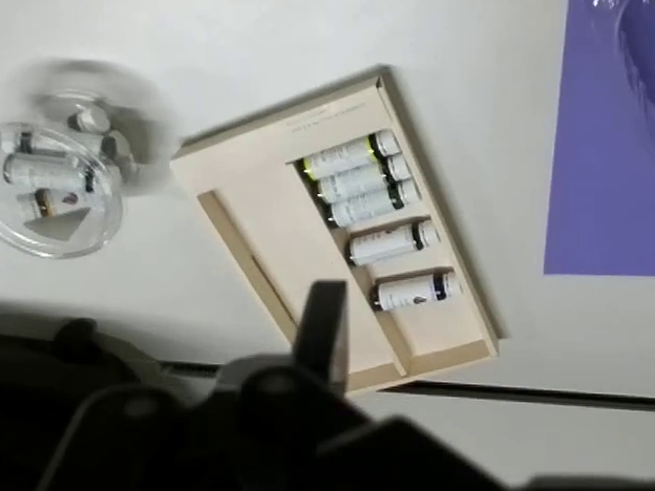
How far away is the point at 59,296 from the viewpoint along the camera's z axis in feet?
2.483

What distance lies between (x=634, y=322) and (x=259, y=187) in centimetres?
35.8

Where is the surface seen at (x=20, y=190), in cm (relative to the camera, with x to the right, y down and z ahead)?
(-23.7, -4.4, 63.2)

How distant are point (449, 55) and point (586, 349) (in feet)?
1.052

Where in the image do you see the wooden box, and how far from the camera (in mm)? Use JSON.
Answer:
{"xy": [289, 233], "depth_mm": 670}

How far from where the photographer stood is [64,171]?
0.589 metres

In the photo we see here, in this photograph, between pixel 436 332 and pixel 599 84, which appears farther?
pixel 436 332

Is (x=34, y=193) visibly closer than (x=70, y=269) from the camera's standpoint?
Yes

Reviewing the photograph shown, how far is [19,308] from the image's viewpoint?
77.3cm

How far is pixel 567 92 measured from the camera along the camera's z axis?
562 mm

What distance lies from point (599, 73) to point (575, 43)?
0.102 ft

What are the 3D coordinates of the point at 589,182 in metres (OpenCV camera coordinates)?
(0.212, -0.051, 0.603)

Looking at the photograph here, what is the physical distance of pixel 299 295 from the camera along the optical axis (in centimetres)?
71.0

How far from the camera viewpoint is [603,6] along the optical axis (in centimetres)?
52.1

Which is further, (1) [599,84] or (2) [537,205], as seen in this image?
(2) [537,205]

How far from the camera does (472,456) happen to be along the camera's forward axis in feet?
2.666

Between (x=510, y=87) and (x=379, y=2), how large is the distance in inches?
4.60

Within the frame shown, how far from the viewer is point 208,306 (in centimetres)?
74.0
